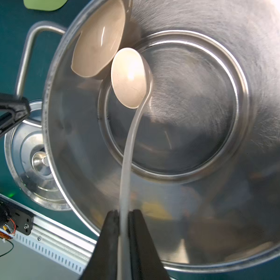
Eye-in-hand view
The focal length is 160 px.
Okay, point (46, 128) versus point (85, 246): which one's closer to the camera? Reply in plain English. Between point (46, 128) and point (85, 246), the one closer to the camera is point (46, 128).
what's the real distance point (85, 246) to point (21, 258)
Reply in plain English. distance from point (85, 246) to point (21, 258) is roughly 9.5 inches
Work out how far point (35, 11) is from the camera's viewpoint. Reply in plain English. From the lens, point (35, 11) is about 10.9 inches away.
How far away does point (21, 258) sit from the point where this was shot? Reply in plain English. Point (21, 258) is at a depth of 17.9 inches.
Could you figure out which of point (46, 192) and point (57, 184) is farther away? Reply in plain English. As for point (46, 192) and point (57, 184), the farther away is point (46, 192).
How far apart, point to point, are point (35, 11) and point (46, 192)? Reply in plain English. Point (46, 192) lies at a distance from point (35, 11) of about 14.8 inches.
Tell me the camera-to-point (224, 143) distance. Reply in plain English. In this image, the depth of point (224, 143) is roughly 12.0 inches.
